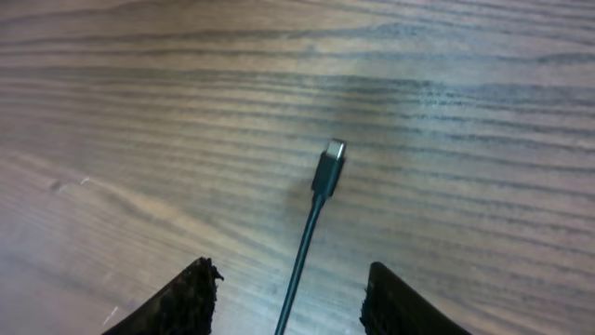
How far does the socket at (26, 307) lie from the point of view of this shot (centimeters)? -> Not found
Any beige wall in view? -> Nope
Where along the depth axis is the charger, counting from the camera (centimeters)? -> 16 cm
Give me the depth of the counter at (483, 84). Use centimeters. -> 13 cm
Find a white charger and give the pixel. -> No white charger in view
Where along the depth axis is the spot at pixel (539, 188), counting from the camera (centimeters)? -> 13 cm
